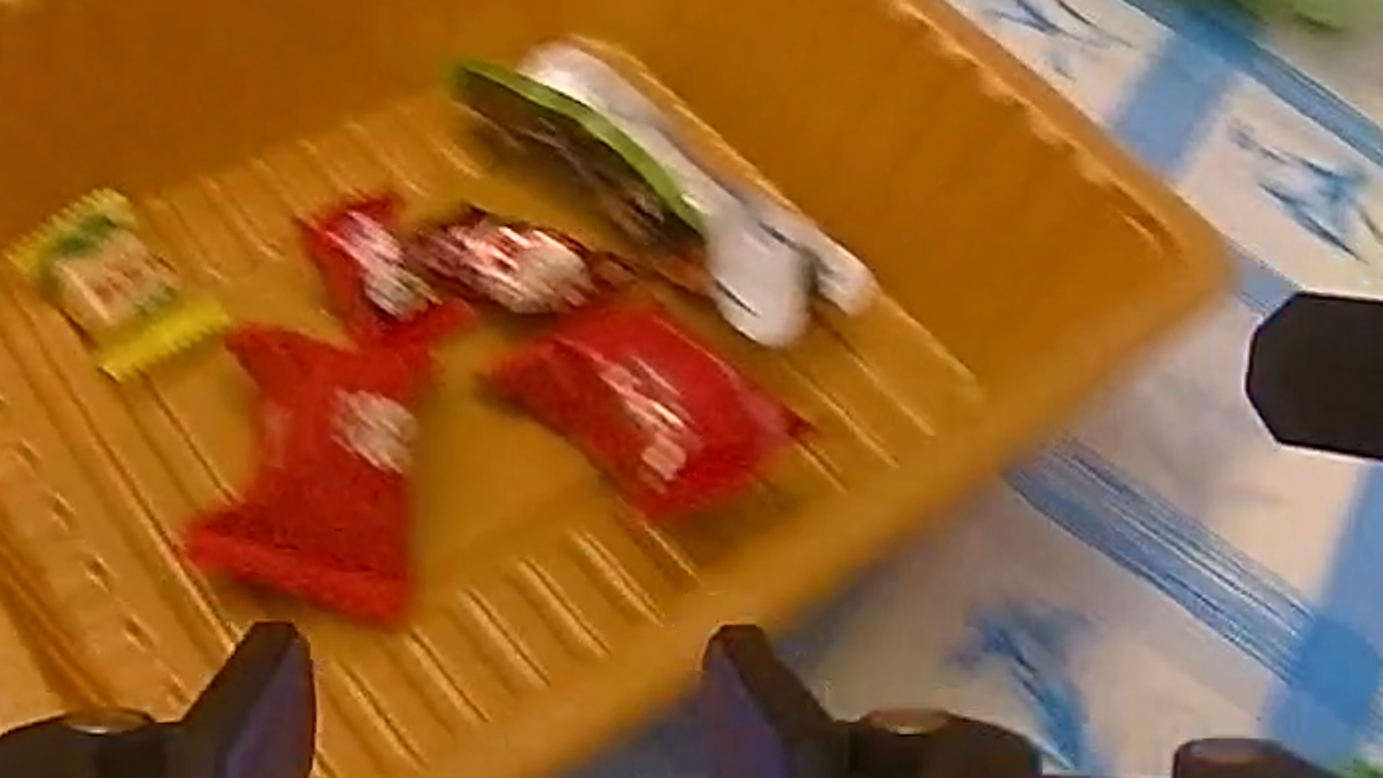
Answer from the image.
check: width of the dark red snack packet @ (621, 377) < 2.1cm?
no
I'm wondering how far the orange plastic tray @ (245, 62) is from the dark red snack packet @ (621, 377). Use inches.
4.9in
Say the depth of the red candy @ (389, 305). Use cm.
33.1cm
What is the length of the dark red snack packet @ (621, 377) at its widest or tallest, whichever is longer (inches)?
2.1in
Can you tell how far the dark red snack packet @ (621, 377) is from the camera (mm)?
311mm
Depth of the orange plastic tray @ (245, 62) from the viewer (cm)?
35.9cm
